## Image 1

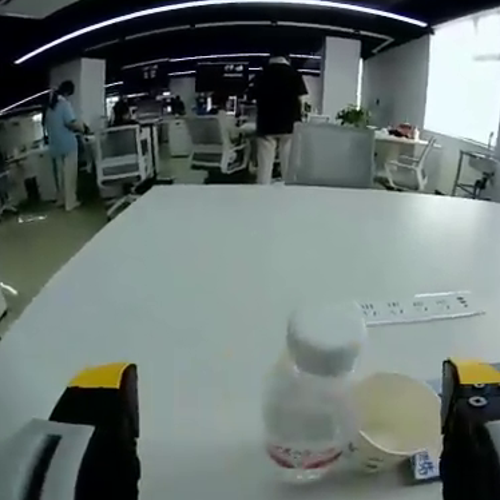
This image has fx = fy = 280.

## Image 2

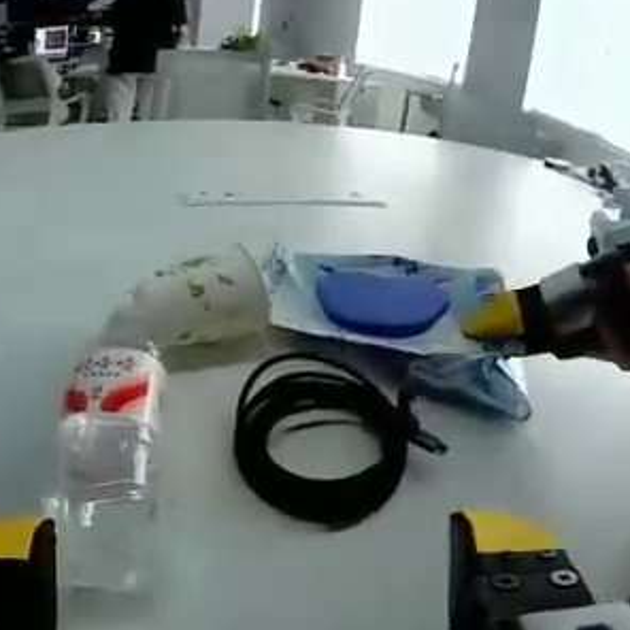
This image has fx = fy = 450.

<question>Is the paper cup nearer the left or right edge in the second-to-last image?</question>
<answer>Right</answer>
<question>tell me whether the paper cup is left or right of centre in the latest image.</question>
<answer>Left</answer>
